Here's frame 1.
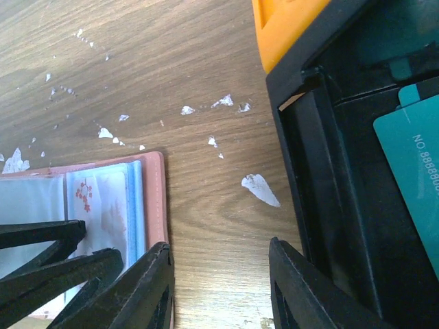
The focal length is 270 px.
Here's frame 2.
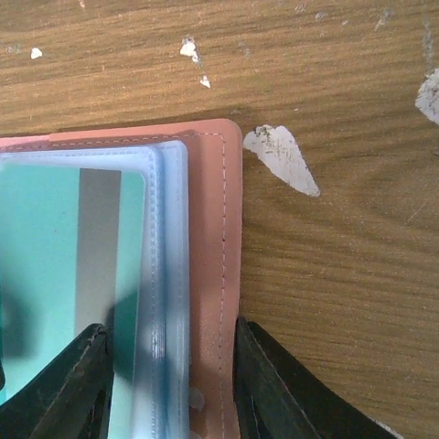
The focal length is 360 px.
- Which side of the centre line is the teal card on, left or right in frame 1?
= right
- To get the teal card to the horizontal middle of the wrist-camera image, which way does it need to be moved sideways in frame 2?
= right
